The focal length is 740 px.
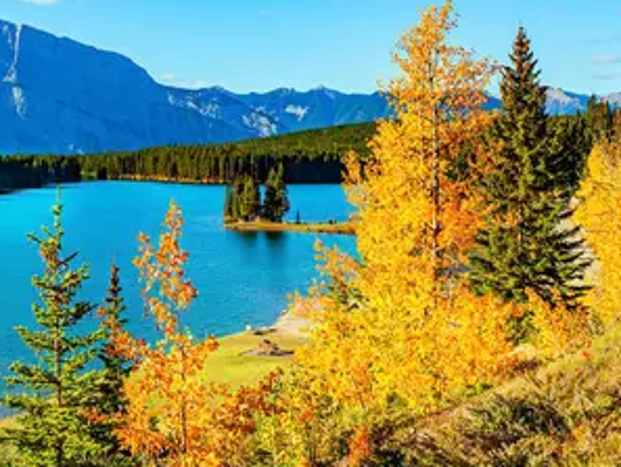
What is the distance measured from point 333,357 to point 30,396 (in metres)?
8.78

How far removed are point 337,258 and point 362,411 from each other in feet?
16.0

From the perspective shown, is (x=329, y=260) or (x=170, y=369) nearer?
(x=170, y=369)

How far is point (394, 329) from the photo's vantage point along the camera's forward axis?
21538mm

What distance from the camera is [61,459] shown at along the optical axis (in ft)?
63.0

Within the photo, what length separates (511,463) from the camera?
15700 mm

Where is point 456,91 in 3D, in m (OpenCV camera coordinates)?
(4.54, -4.46, 23.67)

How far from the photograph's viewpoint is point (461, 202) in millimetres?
24464

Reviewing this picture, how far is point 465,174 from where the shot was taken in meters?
27.6

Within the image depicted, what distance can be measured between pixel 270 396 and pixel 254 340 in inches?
1564

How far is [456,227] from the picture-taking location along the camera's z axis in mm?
24242

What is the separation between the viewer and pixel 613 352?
18777 millimetres

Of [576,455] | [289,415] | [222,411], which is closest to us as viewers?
[576,455]

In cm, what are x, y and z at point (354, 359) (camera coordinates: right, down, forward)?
(124, 364, 2176)

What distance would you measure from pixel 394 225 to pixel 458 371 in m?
4.92

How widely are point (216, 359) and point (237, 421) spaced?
40237mm

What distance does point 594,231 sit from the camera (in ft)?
171

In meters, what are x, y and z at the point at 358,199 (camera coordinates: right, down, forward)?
(1.58, -1.13, 25.19)

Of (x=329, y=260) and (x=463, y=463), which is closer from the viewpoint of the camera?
(x=463, y=463)

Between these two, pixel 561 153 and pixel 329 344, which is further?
pixel 561 153

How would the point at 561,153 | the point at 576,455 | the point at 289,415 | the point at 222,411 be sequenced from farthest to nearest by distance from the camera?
1. the point at 561,153
2. the point at 289,415
3. the point at 222,411
4. the point at 576,455

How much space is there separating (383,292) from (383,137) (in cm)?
503

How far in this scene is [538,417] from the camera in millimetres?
17081
